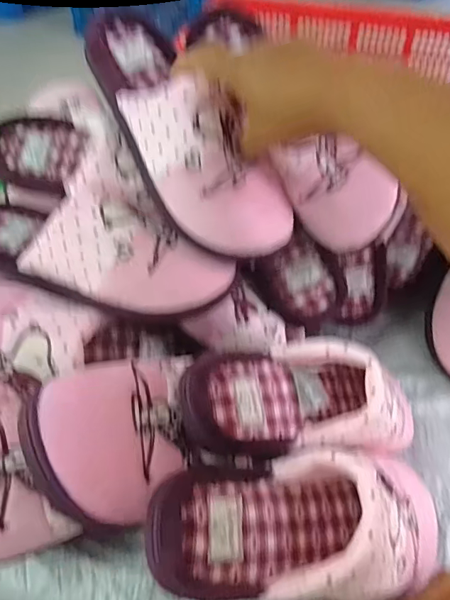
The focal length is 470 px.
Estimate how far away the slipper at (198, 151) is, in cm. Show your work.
Edges: (92, 19), (274, 252)
Actual span parallel to the image plane ≈ 23.1 cm
Span in the image = √((274 − 92)² + (252 − 19)²) = 296 px
Depth = focal length × actual span ÷ span in the image = 470 × 23.1 ÷ 296 = 36.7 cm
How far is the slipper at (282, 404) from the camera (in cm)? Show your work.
Edges: (179, 407), (406, 396)
Actual span parallel to the image plane ≈ 17.1 cm
Span in the image = √((406 − 179)² + (407 − 396)²) = 227 px
Depth = focal length × actual span ÷ span in the image = 470 × 17.1 ÷ 227 = 35.4 cm
